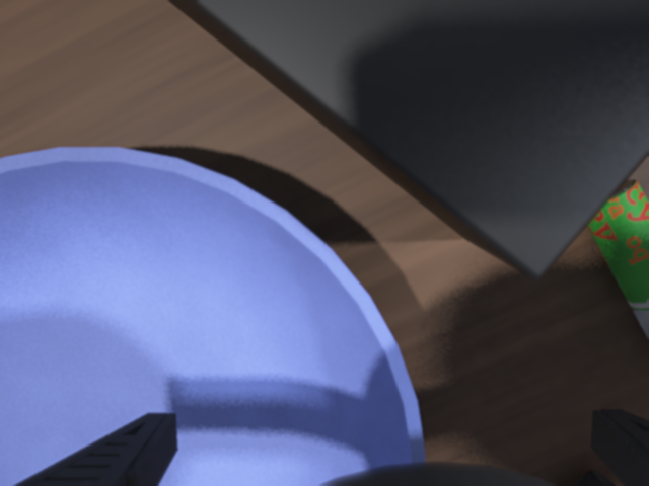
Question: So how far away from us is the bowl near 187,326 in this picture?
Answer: 0.151m

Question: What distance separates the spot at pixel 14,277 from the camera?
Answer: 0.147m

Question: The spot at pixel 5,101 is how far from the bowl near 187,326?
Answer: 0.077m

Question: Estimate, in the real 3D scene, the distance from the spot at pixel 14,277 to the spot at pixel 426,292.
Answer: 0.107m

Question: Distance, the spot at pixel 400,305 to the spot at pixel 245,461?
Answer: 0.059m

